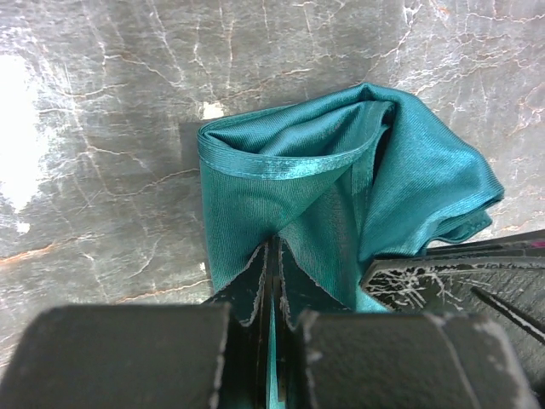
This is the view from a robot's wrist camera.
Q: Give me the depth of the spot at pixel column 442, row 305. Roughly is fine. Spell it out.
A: Eleven centimetres
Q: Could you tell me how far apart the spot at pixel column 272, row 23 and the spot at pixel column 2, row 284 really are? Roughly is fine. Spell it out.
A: Thirteen centimetres
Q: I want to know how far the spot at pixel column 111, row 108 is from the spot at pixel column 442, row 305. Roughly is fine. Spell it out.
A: Thirteen centimetres
